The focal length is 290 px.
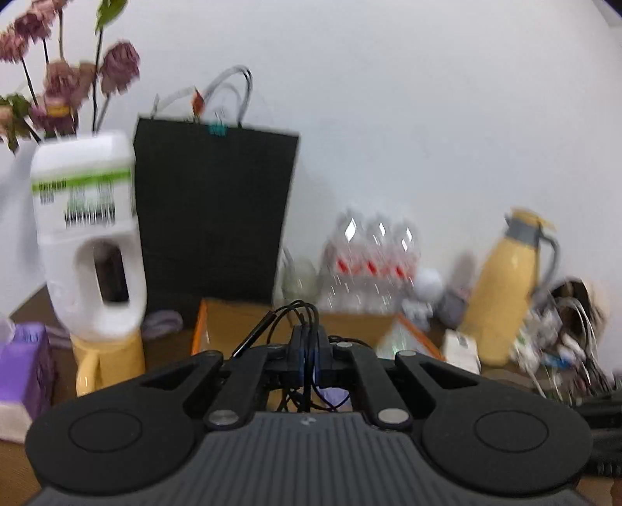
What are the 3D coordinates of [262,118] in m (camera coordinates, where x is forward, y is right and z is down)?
(0.466, -0.085, -0.252)

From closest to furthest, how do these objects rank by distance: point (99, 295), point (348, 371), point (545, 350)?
point (348, 371), point (99, 295), point (545, 350)

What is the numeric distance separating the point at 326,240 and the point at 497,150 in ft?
1.649

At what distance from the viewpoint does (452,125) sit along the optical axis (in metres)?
0.542

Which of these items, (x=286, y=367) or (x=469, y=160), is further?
(x=469, y=160)

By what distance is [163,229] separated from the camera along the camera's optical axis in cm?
39.2

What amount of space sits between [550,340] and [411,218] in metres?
0.443

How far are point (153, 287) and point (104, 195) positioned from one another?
0.779 feet

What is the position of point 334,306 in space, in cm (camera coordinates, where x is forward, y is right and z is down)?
(59.1, 5.0, 9.3)

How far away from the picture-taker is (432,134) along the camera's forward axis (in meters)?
0.540

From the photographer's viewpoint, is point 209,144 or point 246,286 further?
point 246,286

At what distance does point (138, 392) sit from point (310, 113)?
52.0 centimetres

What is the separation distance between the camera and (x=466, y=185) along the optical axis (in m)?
0.600

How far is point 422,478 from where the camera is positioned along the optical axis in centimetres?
3.9

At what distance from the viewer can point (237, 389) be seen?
0.229 ft

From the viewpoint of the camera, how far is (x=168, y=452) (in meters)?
0.043

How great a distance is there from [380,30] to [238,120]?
347 millimetres

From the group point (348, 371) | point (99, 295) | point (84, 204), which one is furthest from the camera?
point (99, 295)

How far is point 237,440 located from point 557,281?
1151mm

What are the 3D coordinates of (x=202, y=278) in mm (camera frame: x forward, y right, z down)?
(427, -166, 27)

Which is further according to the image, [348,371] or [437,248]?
[437,248]

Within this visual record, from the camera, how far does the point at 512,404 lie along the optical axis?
54 mm

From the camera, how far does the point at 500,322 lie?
0.479 metres
